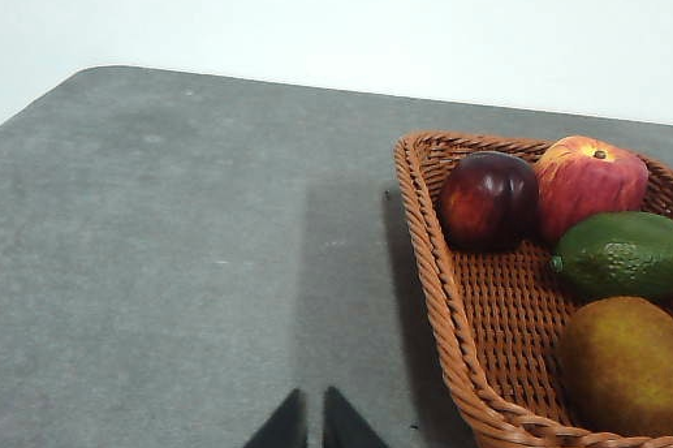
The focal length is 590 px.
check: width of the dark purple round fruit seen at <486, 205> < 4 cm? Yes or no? No.
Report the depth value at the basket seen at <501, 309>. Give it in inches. 13.3 in.
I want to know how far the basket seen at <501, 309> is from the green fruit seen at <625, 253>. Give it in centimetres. 7.1 cm.
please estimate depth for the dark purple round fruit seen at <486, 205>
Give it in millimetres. 361 mm.
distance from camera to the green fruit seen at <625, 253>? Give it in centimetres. 32.2 cm.
